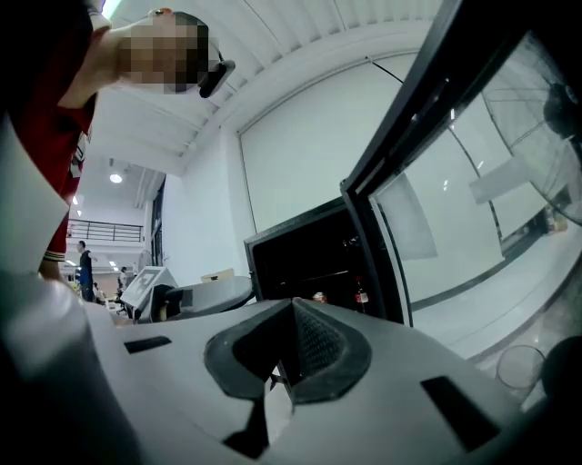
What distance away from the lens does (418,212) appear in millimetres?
141

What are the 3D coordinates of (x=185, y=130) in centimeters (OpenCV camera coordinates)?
(-162.7, -152.6, 147.7)

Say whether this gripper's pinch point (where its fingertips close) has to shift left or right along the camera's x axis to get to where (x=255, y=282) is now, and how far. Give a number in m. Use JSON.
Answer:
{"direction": "left", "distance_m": 0.113}

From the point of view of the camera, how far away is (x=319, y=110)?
1063 millimetres

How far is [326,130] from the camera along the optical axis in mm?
1023

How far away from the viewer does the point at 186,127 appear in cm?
145.1

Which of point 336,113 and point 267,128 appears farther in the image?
point 267,128

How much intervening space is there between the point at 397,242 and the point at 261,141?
164.1 centimetres

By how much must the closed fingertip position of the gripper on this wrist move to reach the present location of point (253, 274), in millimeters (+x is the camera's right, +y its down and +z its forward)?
(-124, 96, 333)

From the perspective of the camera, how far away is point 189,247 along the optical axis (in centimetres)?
150.0

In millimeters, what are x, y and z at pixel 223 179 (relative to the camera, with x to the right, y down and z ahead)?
(-689, -513, 1237)

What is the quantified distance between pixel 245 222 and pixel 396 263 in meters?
1.207

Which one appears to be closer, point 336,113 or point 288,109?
point 336,113

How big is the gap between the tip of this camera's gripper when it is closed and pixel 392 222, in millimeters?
197

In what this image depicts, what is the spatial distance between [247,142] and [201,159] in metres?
0.740

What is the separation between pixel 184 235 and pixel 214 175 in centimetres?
96.9

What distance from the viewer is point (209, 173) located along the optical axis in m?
1.402

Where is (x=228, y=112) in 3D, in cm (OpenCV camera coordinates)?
(-82.7, -154.6, 135.5)

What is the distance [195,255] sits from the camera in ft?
4.629

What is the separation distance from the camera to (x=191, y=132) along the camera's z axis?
1551 millimetres

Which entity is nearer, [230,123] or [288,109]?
[288,109]

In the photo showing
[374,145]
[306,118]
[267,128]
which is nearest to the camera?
[374,145]

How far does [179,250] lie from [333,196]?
2.154m

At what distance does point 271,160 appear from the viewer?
126.4 centimetres

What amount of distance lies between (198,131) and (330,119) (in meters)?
1.919

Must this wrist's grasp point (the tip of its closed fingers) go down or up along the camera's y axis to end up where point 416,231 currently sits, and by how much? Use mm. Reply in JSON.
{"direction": "up", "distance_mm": 52}

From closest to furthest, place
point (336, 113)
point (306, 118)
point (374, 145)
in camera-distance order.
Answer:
point (374, 145) < point (336, 113) < point (306, 118)
